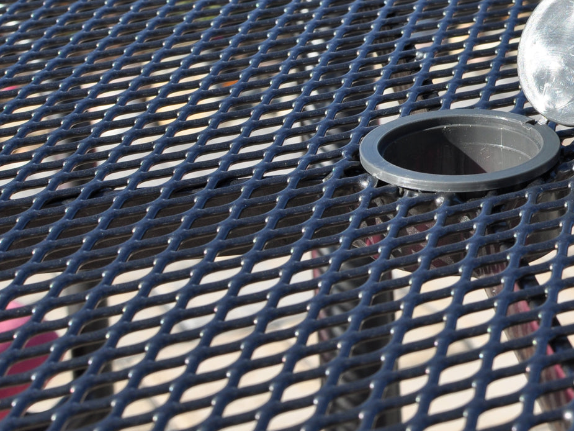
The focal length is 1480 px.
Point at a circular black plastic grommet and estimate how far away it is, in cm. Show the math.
Location: (460, 151)
Opposite edges: (359, 153), (558, 147)
Apparent span = sqrt((558 - 359)**2 + (153 - 147)**2) = 199 px
True span ~ 6.6 cm
Distance from the camera = focal length * true span / apparent span = 1480 * 6.6 / 199 = 49.1 cm
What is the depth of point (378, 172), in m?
0.464
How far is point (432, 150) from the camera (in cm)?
49.7
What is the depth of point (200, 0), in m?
0.604
